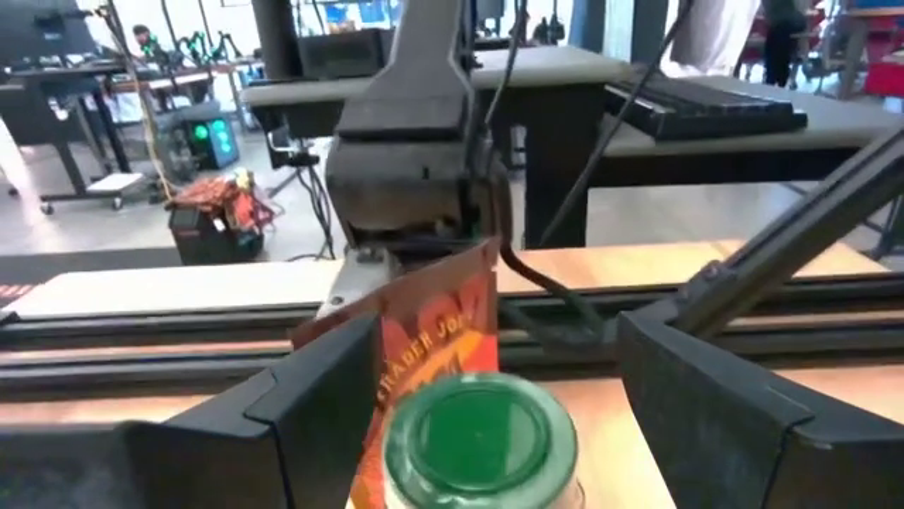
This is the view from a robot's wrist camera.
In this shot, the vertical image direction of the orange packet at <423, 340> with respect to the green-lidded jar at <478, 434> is up.
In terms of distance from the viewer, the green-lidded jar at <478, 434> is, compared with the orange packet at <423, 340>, closer.
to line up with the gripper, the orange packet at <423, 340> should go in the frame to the right.
